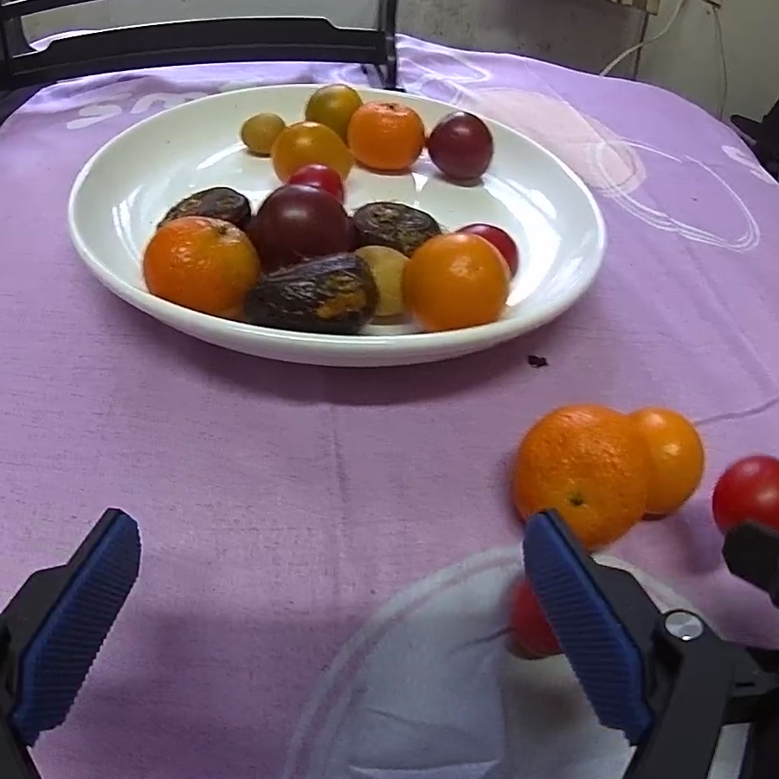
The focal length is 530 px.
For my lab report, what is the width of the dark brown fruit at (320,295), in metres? The dark brown fruit at (320,295) has a width of 0.022 metres.
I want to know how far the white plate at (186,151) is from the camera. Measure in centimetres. Looking through the camera, the white plate at (186,151) is about 28.5 centimetres away.
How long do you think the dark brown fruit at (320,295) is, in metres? The estimated length of the dark brown fruit at (320,295) is 0.038 metres.
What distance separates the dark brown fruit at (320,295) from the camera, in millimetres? The camera is separated from the dark brown fruit at (320,295) by 153 millimetres.
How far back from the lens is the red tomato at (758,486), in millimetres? Relative to the camera, the red tomato at (758,486) sits at a depth of 115 millimetres.
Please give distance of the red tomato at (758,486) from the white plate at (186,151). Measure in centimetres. In the real scene, the red tomato at (758,486) and the white plate at (186,151) are separated by 31.5 centimetres, point to point.
